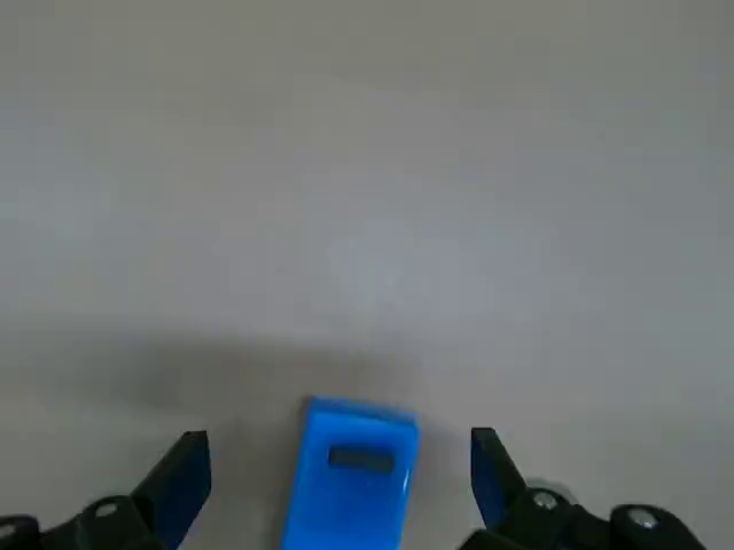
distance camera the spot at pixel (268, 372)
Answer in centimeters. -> 23.0
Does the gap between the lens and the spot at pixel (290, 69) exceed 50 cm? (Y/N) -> N.
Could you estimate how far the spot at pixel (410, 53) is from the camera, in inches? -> 9.8
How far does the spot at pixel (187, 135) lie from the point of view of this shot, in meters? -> 0.237
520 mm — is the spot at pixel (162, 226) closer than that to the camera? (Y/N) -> Y.
